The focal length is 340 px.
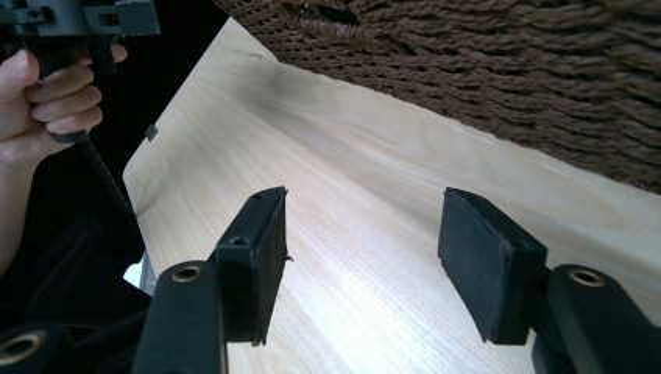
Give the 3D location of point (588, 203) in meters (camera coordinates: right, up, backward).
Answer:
(0.114, -0.007, -0.148)

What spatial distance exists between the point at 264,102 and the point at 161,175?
19.3 centimetres

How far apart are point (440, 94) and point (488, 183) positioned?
0.179 ft

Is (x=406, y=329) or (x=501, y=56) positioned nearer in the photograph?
(x=501, y=56)

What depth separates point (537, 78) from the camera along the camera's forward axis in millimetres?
123

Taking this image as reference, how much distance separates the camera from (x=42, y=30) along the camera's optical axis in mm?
215

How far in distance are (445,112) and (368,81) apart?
0.234ft

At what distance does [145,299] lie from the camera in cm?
52.5

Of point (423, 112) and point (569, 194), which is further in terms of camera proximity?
point (423, 112)

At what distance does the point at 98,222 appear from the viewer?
467mm

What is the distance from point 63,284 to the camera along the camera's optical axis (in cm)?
42.2

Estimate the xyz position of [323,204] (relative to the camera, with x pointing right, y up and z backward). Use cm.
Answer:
(-0.5, -1.3, -24.6)

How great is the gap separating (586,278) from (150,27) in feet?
0.983

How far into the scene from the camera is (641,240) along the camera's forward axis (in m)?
0.132

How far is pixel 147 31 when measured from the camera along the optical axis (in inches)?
10.15

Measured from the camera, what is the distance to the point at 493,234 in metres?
0.075

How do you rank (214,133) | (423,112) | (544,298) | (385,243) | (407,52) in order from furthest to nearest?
(214,133) → (423,112) → (385,243) → (407,52) → (544,298)

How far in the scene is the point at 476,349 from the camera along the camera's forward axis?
15.0 centimetres

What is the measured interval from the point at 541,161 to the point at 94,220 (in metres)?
0.526

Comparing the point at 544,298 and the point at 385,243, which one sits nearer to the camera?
the point at 544,298

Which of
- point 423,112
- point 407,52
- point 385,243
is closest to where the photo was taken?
point 407,52

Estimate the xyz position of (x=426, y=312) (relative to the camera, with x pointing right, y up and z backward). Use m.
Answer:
(0.048, -0.063, -0.170)

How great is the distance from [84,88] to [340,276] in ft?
0.886
